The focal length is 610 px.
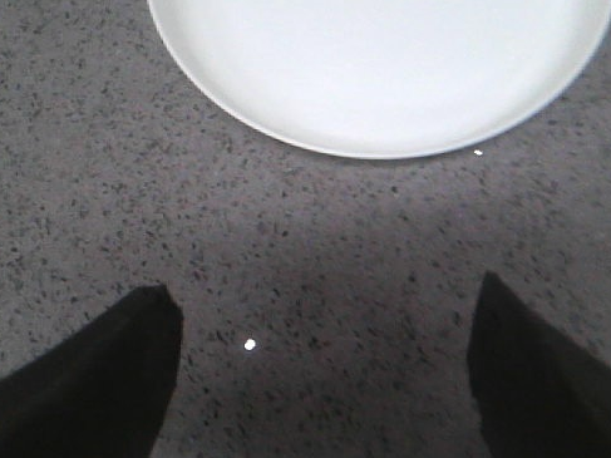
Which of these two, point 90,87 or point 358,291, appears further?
point 90,87

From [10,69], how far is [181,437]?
0.164m

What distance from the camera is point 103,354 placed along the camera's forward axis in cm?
8.9

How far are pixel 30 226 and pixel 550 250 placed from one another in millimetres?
190

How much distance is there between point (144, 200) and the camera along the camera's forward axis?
0.235 meters

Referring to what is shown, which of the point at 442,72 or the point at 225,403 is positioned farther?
the point at 442,72

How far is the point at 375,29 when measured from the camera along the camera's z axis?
0.247 m

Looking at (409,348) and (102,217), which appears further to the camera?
(102,217)

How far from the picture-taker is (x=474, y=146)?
9.07 inches

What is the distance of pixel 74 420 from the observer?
81mm

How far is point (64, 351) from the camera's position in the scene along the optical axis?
90 millimetres

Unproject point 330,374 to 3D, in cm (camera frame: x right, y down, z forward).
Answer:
(0.8, 4.8, 20.9)

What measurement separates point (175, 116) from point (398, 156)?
0.091 meters

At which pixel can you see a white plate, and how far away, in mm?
(379, 31), 247 mm

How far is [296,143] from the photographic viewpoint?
223 millimetres

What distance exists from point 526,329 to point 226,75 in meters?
0.175

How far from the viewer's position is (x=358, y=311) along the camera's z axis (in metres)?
0.215

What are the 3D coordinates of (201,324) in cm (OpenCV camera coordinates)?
(-3.6, 3.3, 21.8)
